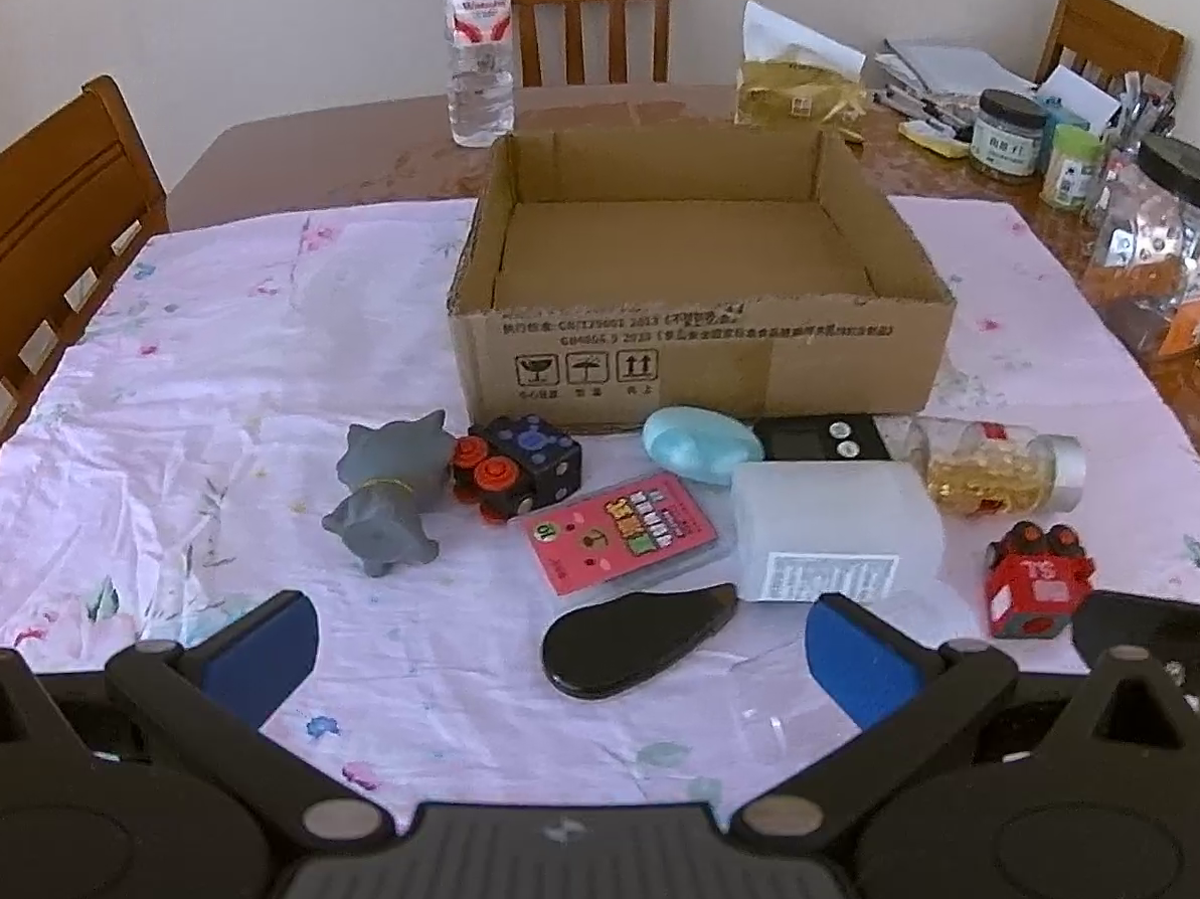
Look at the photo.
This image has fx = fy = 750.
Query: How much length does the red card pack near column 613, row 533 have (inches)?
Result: Approximately 3.0 in.
